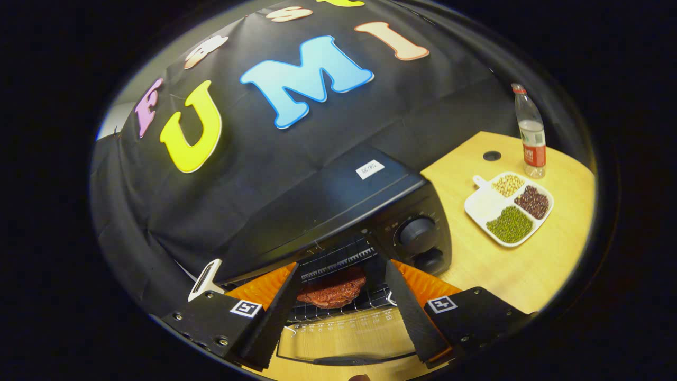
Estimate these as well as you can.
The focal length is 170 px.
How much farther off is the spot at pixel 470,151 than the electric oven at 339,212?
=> about 22.7 centimeters
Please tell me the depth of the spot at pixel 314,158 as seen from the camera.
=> about 47.4 centimeters
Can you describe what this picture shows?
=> A gripper reaches toward a piece of meat-like food in a black toaster oven on a wooden table, with a divided plate of beans and grains and a bottle to the right, and colorful letters on a black cloth behind.
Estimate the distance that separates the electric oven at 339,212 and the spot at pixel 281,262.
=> about 8.1 centimeters
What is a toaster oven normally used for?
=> Toasting, baking or heating food.
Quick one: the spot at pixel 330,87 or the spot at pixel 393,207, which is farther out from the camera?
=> the spot at pixel 330,87
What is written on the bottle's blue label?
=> The bottle's label is red, not blue.
